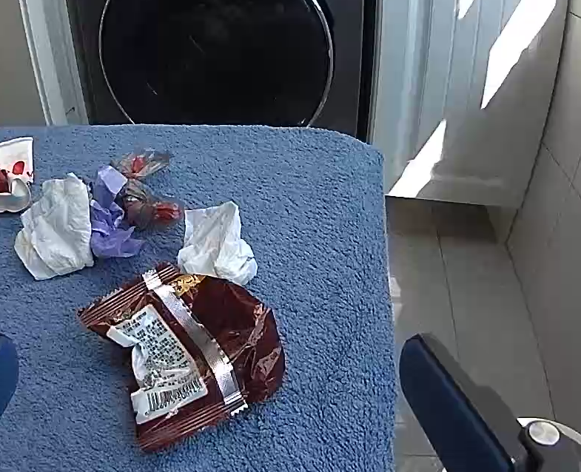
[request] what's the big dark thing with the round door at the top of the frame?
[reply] It looks like a black front-loading washer or dryer.
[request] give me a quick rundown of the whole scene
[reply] A blue terry-cloth surface holds a shiny brown packet with a white label, crumpled white tissues, a purple wrapper and some clear and red wrappers. Behind it is a dark appliance with a round door, and on the right there's a tiled floor with sunlight on a pale panel. Dark blue gripper fingers show at the left and right edges.
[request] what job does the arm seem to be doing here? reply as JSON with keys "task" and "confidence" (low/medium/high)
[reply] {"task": "picking up used wrappers and tissues from a blue cloth surface", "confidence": "medium"}
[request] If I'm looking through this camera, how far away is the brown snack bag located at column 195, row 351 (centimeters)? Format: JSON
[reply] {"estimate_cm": 23.8}
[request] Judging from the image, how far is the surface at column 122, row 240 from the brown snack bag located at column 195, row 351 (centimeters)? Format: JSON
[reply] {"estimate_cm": 12.7}
